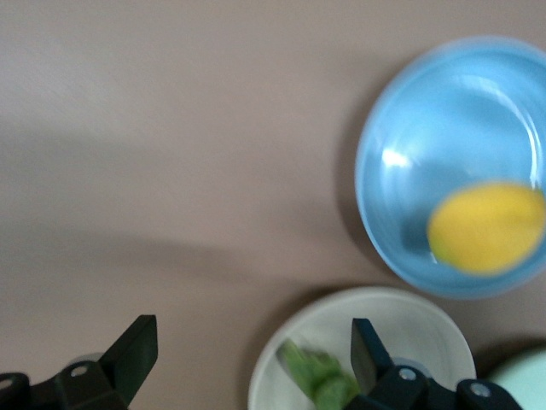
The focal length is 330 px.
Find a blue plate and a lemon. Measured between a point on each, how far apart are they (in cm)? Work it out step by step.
Blue plate: pixel (457, 121), depth ≈ 26.7 cm
Lemon: pixel (488, 225), depth ≈ 22.0 cm
Difference across the image ≈ 8.2 cm
Depth difference = 26.7 - 22.0 = 4.7 cm
Straight-line distance = √(difference across the image² + depth difference²) = √(8.2² + 4.7²) = 9.5 cm
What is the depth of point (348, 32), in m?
0.253
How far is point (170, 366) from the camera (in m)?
0.281
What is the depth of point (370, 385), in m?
0.116
